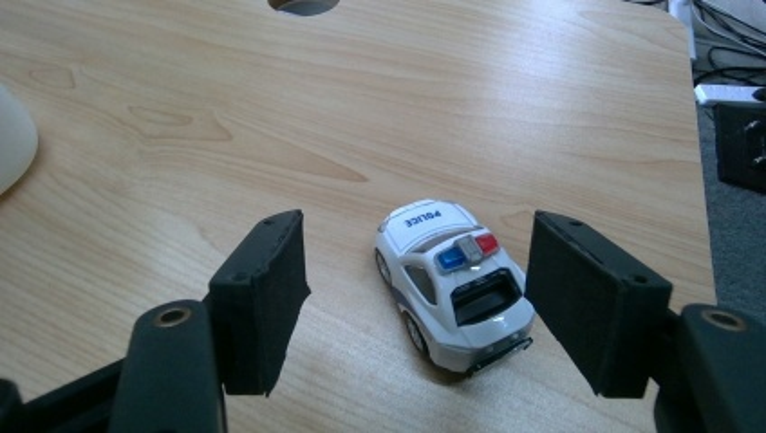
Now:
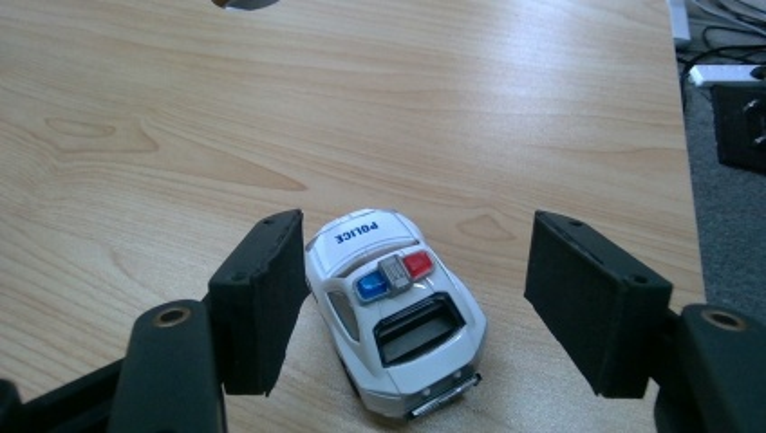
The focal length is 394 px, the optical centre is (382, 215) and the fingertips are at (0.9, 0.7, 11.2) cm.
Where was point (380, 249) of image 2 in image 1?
[446, 232]
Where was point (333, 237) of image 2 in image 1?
[403, 221]
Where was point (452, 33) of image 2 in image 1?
[490, 47]
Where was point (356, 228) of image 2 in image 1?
[422, 214]
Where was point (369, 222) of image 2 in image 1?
[433, 210]
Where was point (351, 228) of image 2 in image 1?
[417, 214]
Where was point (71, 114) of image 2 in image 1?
[151, 103]
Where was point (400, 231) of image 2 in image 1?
[460, 219]
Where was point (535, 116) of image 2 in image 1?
[567, 126]
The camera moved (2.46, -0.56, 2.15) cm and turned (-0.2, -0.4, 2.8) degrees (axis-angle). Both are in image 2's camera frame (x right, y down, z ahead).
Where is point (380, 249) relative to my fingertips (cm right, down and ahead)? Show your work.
Same point in image 1: (446, 232)
Lens distortion: small
With the camera's turn undone = (446, 232) rotated by (0.2, 0.4, -2.8) degrees = (450, 227)
Disparity in x = 450 - 380 = 70 px
Pixels from centre = 450 - 382 = 68 px
Depth = (focal length × move right - pixels from centre × move ahead) / disparity = (394 × 2.46 - 68 × 2.15) / 70 = (969.24 - 146.2) / 70 = 823.04 / 70 = 11.8 cm
Right of the camera = (x - centre x) × depth / focal length = (380 - 382) × 11.8 / 394 = -0.1 cm
Down from the camera = (y - centre y) × depth / focal length = (249 - 215) × 11.8 / 394 = 1.0 cm
Offset = (right, down, depth) - fingertips = (-0.1, 1.0, 11.8) - (0.9, 0.7, 11.2) = (-1.0, 0.3, 0.6) cm
Between the fingers? yes
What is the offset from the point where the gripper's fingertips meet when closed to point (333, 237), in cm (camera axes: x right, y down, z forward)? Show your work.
Same point in image 1: (403, 221)
Lens distortion: small
With the camera's turn undone = (403, 221) rotated by (0.2, 0.4, -2.8) degrees = (406, 219)
Disparity in x = 406 - 333 = 73 px
Pixels from centre = 406 - 382 = 24 px
Depth = (focal length × move right - pixels from centre × move ahead) / disparity = (394 × 2.46 - 24 × 2.15) / 73 = (969.24 - 51.6) / 73 = 917.64 / 73 = 12.6 cm
Right of the camera = (x - centre x) × depth / focal length = (333 - 382) × 12.6 / 394 = -1.6 cm
Down from the camera = (y - centre y) × depth / focal length = (237 - 215) × 12.6 / 394 = 0.7 cm
Offset = (right, down, depth) - fingertips = (-1.6, 0.7, 12.6) - (0.9, 0.7, 11.2) = (-2.5, 0.0, 1.4) cm
Between the fingers? maybe
